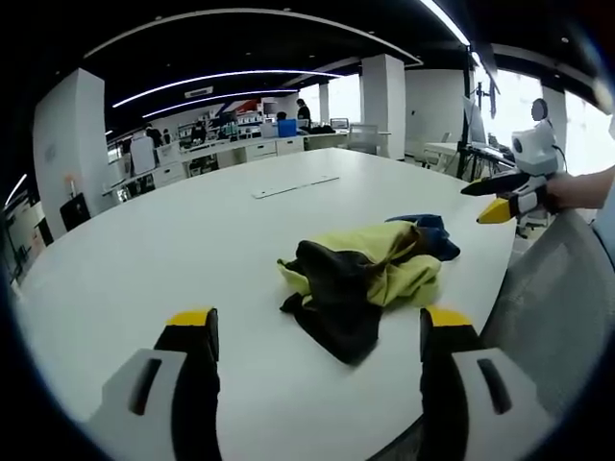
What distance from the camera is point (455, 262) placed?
0.27m

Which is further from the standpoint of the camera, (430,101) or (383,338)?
(430,101)

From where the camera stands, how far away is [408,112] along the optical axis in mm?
4259

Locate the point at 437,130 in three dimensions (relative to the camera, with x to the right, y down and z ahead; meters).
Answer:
(2.899, -2.301, 3.834)

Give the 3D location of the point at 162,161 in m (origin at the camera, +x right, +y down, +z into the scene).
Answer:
(-1.726, -0.722, 1.708)

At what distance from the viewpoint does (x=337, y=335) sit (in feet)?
0.57

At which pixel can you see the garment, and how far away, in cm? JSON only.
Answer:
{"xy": [370, 274], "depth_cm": 21.8}

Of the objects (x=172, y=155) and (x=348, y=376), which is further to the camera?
(x=172, y=155)

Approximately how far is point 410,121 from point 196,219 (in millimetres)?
5431

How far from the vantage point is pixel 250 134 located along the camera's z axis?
5.34 meters

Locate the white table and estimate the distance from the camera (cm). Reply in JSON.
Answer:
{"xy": [174, 249], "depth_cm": 34.4}

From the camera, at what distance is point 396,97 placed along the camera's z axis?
11.833ft

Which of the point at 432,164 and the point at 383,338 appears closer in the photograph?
the point at 383,338

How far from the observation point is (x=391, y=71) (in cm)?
325.1

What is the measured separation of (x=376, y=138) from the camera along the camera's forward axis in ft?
9.14

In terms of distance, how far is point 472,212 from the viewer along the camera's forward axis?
1.388ft

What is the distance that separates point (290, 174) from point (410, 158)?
15.337 ft

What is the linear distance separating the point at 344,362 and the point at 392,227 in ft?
0.71

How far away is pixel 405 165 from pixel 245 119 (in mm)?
6235

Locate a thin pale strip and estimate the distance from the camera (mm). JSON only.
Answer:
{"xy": [296, 186], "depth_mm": 622}
